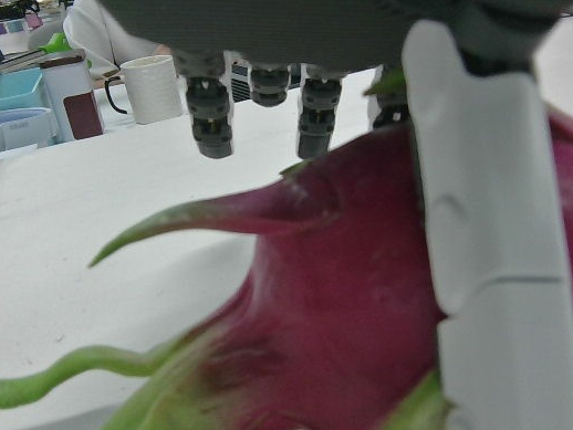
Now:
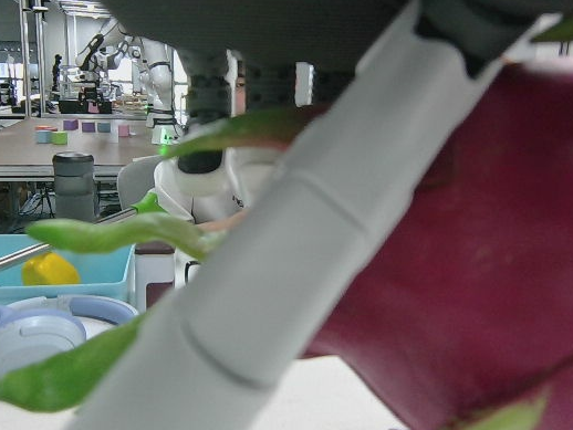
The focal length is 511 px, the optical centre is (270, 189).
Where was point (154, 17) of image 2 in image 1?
on the gripper
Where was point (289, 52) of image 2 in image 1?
on the gripper
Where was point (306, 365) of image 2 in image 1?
hidden
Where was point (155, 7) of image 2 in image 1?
on the gripper
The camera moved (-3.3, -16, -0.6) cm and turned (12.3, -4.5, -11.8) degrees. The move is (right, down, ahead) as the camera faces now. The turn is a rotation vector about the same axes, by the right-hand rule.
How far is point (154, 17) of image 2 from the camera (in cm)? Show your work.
Same point in image 1: it moves with the camera, so can't triangulate
Depth by eye ≈ 9.0 cm
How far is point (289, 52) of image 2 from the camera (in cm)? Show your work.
Same point in image 1: it moves with the camera, so can't triangulate
Depth by eye ≈ 9.8 cm
